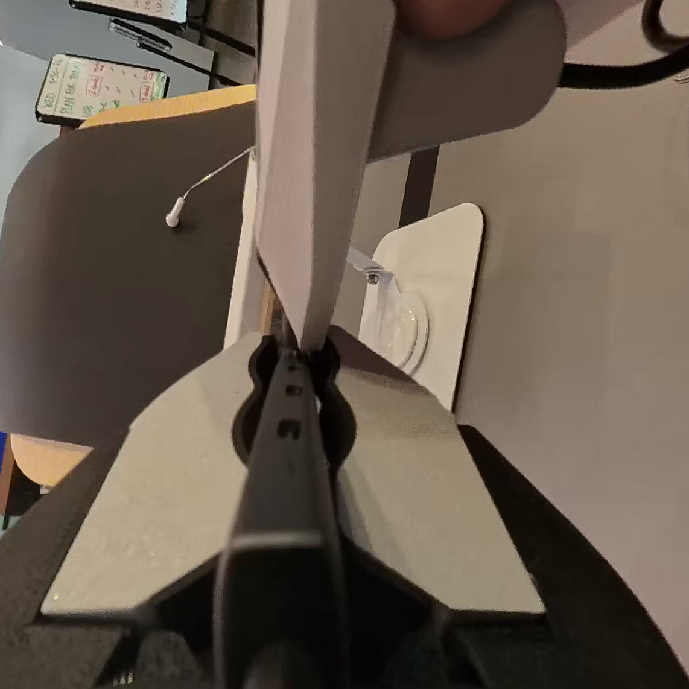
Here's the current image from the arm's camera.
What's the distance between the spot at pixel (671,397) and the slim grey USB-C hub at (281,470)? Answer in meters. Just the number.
0.254

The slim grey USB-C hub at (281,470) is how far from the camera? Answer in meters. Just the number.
0.068

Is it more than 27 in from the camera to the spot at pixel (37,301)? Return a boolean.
False

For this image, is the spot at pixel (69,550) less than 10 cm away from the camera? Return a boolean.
True

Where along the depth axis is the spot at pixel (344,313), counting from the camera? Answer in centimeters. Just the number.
59.1

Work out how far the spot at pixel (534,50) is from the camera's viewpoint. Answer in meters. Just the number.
0.096

